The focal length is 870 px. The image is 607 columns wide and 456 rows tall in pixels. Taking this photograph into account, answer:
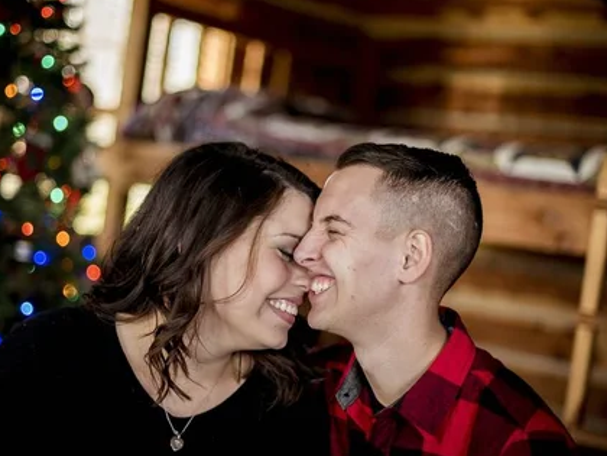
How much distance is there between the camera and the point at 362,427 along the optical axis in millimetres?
2292

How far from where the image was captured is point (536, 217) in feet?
14.4

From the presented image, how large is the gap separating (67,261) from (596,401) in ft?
14.5

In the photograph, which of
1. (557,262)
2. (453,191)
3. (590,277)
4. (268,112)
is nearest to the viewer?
(453,191)

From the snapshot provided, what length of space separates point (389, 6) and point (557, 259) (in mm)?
3081

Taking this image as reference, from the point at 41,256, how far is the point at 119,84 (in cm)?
315

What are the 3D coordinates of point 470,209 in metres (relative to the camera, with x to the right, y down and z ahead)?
(0.43, -0.05, 2.28)

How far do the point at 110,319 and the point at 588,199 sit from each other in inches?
106

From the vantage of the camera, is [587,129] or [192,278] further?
[587,129]

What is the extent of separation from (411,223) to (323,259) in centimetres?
25

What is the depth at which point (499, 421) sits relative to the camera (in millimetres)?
1977

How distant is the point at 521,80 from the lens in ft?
25.4

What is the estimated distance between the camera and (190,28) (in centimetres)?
721

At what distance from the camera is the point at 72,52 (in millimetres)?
3990

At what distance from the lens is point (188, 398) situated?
231cm

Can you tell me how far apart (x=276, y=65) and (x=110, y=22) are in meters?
1.85

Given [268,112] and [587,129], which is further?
[587,129]

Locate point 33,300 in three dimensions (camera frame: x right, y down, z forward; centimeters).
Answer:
(-120, 32, 383)

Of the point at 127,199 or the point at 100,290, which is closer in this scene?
the point at 100,290

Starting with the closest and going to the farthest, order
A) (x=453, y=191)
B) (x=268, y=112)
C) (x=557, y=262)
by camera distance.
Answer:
(x=453, y=191) → (x=268, y=112) → (x=557, y=262)

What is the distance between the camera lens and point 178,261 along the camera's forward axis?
2.33 metres

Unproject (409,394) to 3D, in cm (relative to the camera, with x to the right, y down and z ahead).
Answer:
(25, 40, 209)

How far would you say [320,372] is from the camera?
8.41ft
